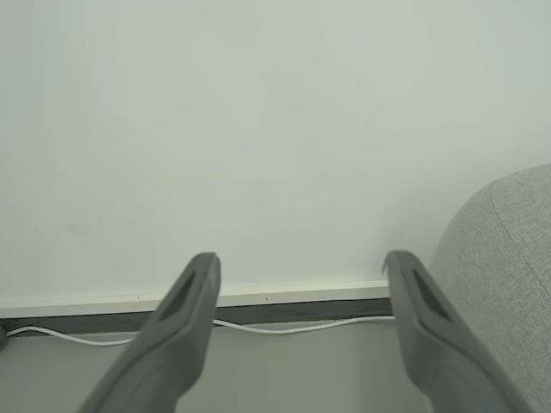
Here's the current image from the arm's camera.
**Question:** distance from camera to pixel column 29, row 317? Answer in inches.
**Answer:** It's 25.2in away.

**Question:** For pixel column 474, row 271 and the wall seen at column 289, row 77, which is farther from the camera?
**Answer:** The wall seen at column 289, row 77, it's more distant.

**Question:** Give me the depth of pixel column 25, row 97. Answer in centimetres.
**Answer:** Somewhere near 47.3cm.

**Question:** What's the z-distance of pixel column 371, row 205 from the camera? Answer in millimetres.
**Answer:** Close to 523mm.

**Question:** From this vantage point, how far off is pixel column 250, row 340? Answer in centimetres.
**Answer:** Pixel column 250, row 340 sits about 59.6cm away.

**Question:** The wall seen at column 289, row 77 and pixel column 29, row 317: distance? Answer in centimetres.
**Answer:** The distance is about 52.6cm.

